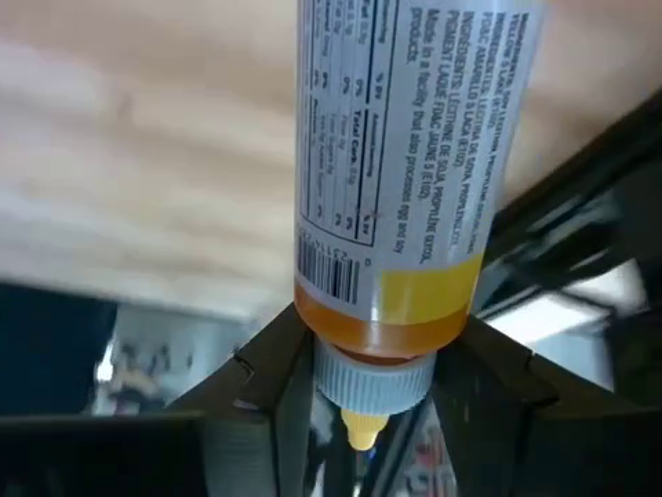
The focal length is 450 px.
* **line length the surface at (174, 142) to the surface at (386, 243) (millimeters):** 190
* **the surface at (640, 213) distance from lens (millimeters):** 175
* **depth to the surface at (366, 285) (millimeters):** 72
* **straight-line distance the surface at (646, 129) to the surface at (640, 213) (millimeters):** 36
